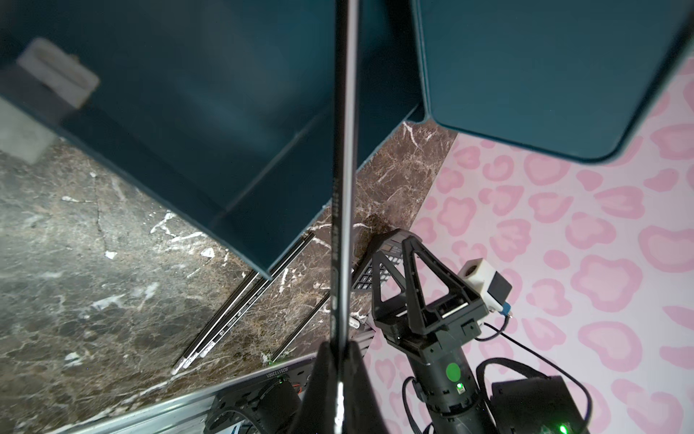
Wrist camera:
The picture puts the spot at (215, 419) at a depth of 33.0 centimetres.
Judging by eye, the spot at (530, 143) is 10.3 centimetres from the camera.
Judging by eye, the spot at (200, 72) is 12.2 centimetres from the camera.
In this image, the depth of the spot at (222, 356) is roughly 31.2 centimetres.
